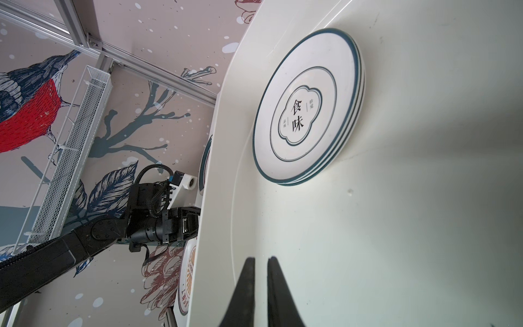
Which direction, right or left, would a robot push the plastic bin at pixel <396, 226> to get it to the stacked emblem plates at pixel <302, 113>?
left
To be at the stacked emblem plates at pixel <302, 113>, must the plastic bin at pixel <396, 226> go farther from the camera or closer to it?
farther
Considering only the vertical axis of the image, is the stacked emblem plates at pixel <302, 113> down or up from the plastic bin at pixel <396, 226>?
up
